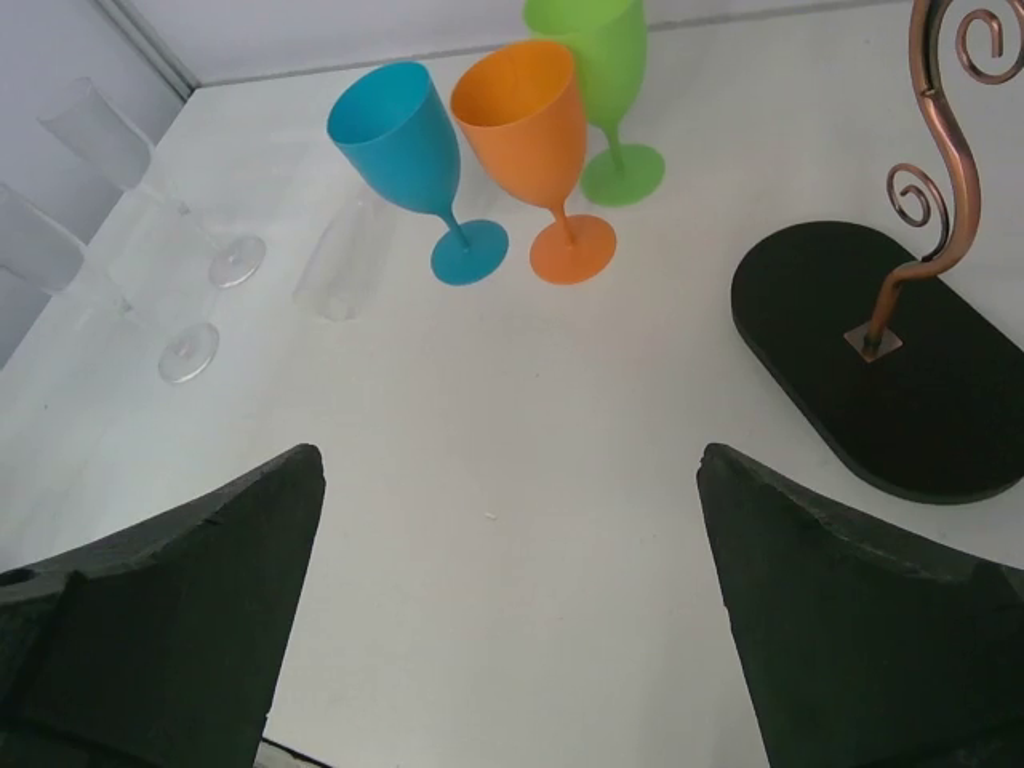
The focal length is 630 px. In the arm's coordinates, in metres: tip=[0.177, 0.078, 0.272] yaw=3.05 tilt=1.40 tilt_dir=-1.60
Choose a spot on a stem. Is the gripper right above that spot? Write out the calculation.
Stem: pixel (445, 216)
Where the gripper would land: (656, 612)
Offset right in the image ≈ -0.135 m
Offset up in the image ≈ 0.312 m
Image right, in the arm's axes = (cos(yaw), sin(yaw)) = (cos(3.05), sin(3.05)) = (-0.996, 0.091)
Image up, in the arm's axes = (-sin(yaw), cos(yaw)) = (-0.091, -0.996)
Move = offset right × image right + offset up × image up = -0.135 × (-0.996, 0.091) + 0.312 × (-0.091, -0.996) = (0.106, -0.323) m
New position = tip + move = (0.177, 0.078) + (0.106, -0.323) = (0.283, -0.245) m
Distance to move = √(0.106² + (-0.323)²) = 0.340 m
Lined up (within 0.02 m)? 0.340 ≥ 0.02, so no
